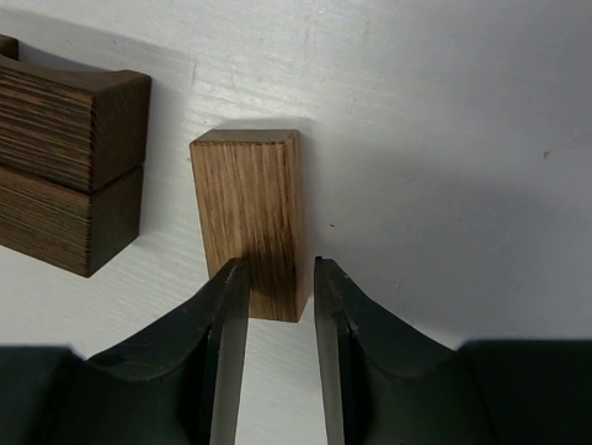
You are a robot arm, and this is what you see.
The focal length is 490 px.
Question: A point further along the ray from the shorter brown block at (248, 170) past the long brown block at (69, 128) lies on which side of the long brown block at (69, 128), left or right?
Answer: left

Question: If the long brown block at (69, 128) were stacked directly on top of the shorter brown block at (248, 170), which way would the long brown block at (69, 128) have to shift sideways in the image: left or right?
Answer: right

